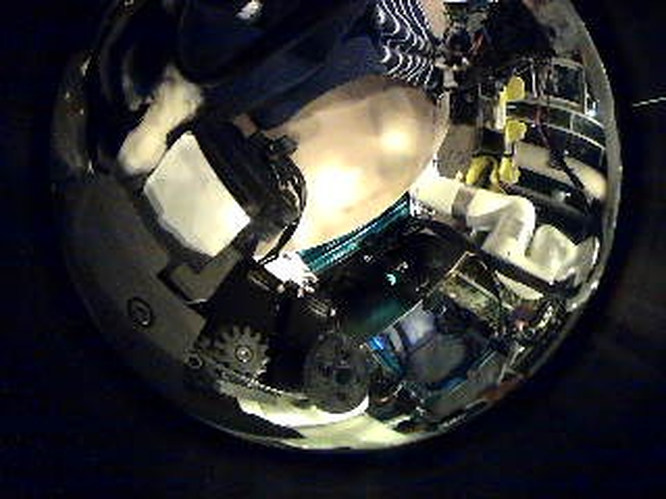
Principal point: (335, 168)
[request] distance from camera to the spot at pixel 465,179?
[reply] 83.0 inches
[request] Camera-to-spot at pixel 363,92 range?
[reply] 8.6 inches
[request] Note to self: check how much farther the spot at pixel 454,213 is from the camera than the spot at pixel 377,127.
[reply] 2.5 inches
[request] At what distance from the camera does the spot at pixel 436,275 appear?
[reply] 10.5 inches
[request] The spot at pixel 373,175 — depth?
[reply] 10.3 inches
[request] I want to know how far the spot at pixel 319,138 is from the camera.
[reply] 8.2 inches
